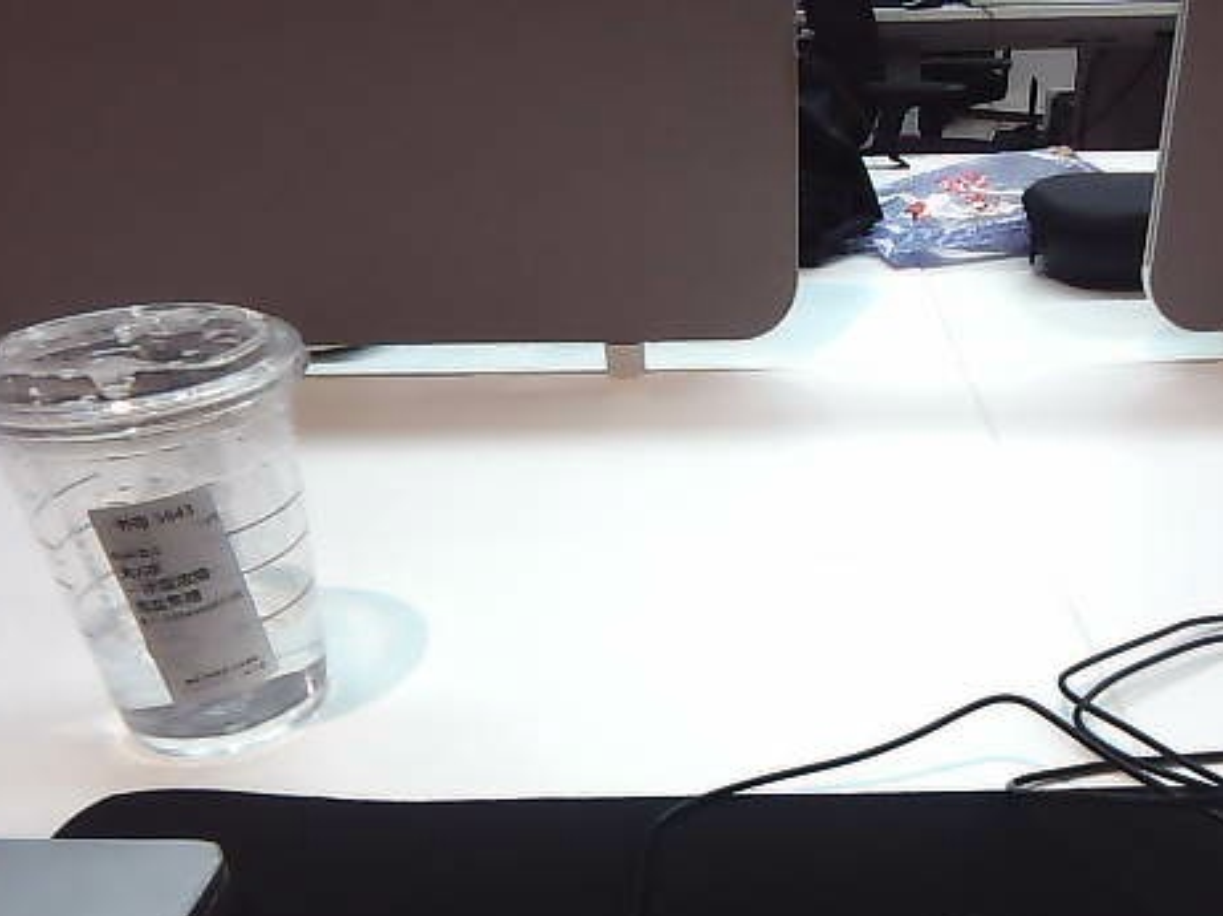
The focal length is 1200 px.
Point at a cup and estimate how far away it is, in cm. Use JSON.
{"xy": [139, 423], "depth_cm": 33.0}
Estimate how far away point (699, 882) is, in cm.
32.6
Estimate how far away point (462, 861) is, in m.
0.334
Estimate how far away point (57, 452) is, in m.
0.329
